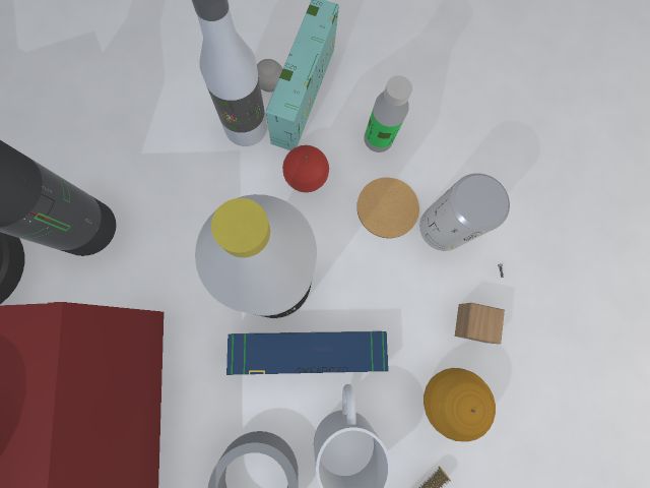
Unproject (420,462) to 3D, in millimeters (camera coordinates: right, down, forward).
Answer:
(117, 267, 478)

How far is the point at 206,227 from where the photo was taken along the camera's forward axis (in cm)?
27.2

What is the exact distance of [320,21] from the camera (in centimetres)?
49.6

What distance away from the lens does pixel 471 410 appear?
0.421 metres

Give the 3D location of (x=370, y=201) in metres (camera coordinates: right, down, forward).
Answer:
(0.062, -0.058, 0.538)

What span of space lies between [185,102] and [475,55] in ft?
1.448

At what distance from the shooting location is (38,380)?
0.904ft

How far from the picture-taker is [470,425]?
0.422m

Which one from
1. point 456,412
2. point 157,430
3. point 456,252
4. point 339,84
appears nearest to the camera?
point 456,412

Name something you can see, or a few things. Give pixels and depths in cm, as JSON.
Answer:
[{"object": "box", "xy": [307, 353], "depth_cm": 45.8}, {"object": "block", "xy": [479, 322], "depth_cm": 47.5}, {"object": "bottle", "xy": [388, 114], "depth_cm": 46.6}]

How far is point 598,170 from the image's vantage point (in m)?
0.573

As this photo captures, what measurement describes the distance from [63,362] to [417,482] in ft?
1.346

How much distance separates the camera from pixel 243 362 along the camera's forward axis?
1.481 feet

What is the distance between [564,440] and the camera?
1.618 feet

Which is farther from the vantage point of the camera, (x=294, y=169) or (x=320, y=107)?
(x=320, y=107)

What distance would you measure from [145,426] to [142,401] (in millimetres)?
30

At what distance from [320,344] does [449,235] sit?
0.654 feet
